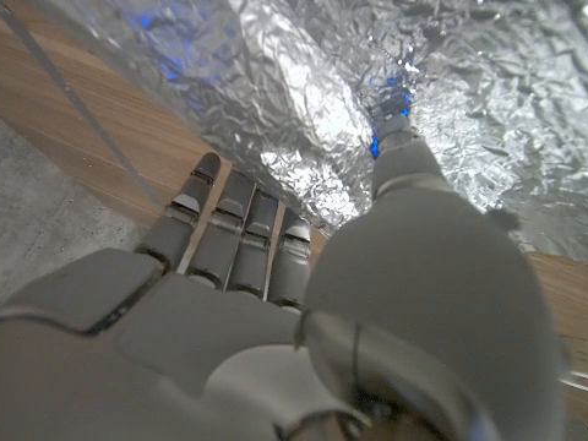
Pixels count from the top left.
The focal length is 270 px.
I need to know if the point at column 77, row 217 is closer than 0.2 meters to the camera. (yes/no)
no
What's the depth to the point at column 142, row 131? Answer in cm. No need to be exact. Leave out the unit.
24
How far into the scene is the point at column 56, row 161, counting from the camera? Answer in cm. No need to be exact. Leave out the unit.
43
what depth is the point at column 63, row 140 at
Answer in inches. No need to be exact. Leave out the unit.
13
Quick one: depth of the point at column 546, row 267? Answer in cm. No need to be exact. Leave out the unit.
20
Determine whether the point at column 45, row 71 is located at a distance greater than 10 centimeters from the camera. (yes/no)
yes
